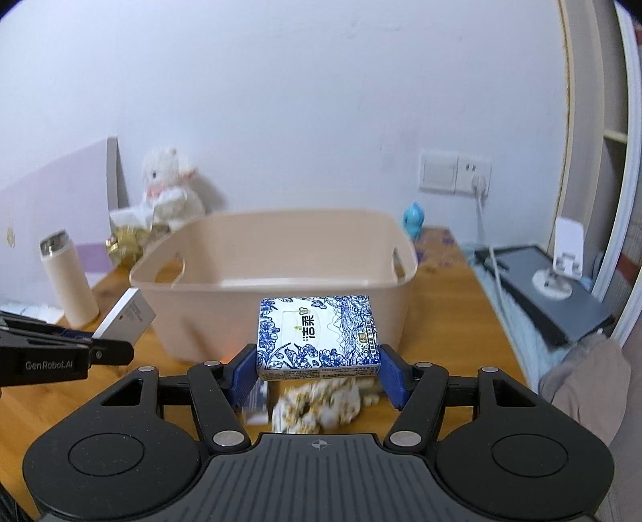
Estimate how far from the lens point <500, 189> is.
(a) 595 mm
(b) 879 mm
a
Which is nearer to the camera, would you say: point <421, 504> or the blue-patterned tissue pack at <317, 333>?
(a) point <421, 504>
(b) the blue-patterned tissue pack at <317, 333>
a
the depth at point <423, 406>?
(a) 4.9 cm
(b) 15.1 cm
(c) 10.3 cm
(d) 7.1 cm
d
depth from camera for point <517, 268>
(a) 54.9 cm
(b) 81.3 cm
a
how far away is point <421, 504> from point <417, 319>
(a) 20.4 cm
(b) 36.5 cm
b
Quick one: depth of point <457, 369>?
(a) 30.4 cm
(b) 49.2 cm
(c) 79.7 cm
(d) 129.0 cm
a
